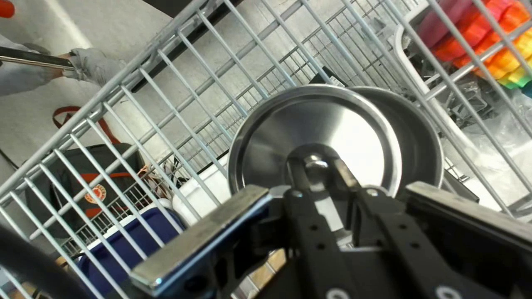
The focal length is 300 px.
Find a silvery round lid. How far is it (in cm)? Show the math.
Position in the image: (316, 117)
Edges: (234, 138), (397, 140)
Span in the image = √((397 − 234)² + (140 − 138)²) = 163 px
Actual span ≈ 9.9 cm
Depth = focal length × actual span / span in the image = 300 × 9.9 / 163 = 18.2 cm
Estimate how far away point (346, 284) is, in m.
0.07
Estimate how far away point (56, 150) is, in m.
0.26
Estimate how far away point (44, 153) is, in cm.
25.3
